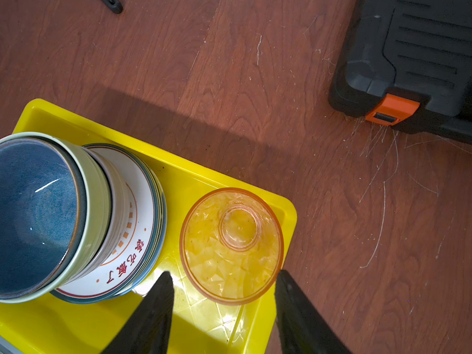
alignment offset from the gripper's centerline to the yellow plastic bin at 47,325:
8.1 in to the left, 7.2 in down
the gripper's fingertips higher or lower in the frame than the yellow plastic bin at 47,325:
higher
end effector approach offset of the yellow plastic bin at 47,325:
3.1 in
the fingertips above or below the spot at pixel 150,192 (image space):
below
